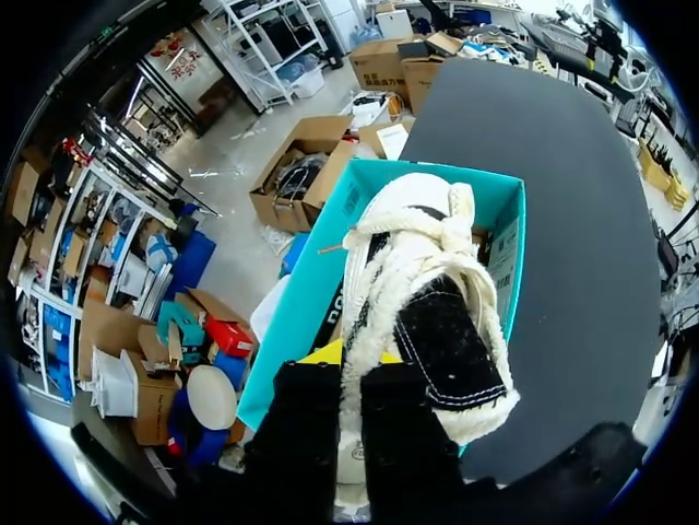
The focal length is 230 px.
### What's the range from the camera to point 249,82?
In camera coordinates, point 249,82 has a depth of 2.20 m.

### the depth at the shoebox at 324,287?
The shoebox at 324,287 sits 0.29 m from the camera.

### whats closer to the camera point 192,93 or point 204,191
Between point 192,93 and point 204,191, the lens is nearest to point 204,191.

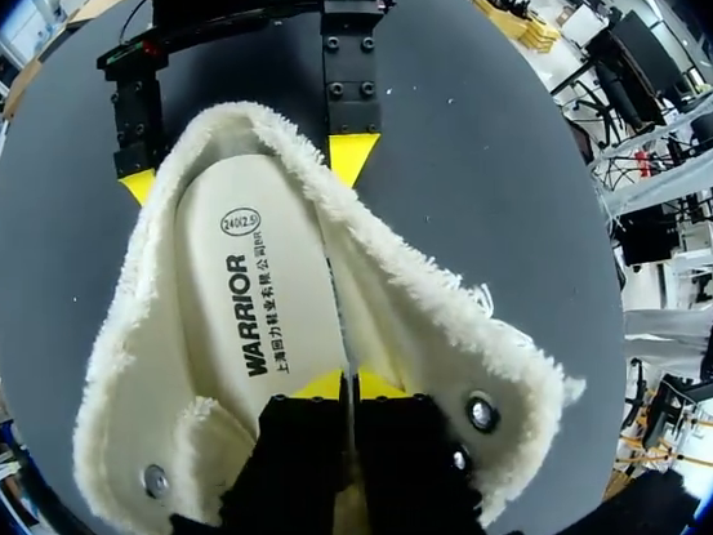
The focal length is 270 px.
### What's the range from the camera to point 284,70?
In camera coordinates, point 284,70 has a depth of 0.14 m.

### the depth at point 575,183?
Point 575,183 sits 0.17 m from the camera.

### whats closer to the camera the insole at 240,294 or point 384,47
Between the insole at 240,294 and point 384,47, the lens is nearest to the insole at 240,294.

